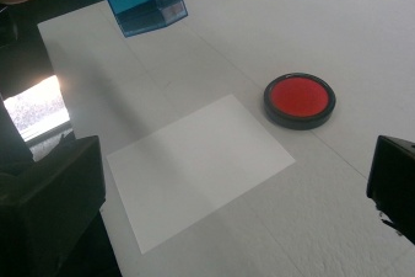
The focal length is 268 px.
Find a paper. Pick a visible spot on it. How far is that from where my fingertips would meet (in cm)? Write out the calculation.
Where the fingertips would meet: pixel (231, 144), depth ~ 11.2 cm
Paper: pixel (197, 162), depth ~ 24.7 cm
Forward = object depth - fingertip depth = 24.7 - 11.2 = 13.5 cm
Right of the fingertips ~ -2.1 cm
Down from the fingertips ~ 2.5 cm
Total distance = sqrt(forward**2 + right**2 + down**2) = sqrt(13.5**2 + (-2.1)**2 + 2.5**2) = 13.9 cm
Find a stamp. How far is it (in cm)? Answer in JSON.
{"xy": [144, 4], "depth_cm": 16.0}
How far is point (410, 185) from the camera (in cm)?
7.6
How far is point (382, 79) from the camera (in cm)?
28.2
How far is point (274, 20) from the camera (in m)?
0.38
